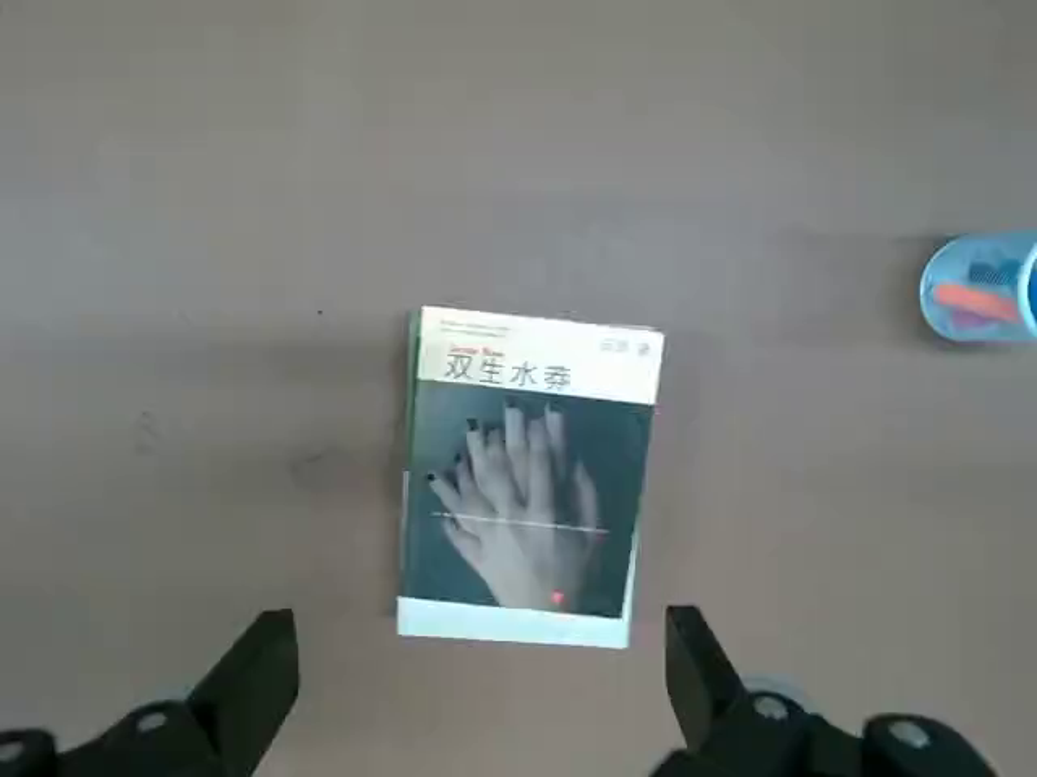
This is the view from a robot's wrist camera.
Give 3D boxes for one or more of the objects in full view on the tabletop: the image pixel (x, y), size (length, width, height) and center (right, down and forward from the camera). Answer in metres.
- book: [529, 437]; [0.243, 0.170, 0.060]; [0.003, 0.070, 0.465] m

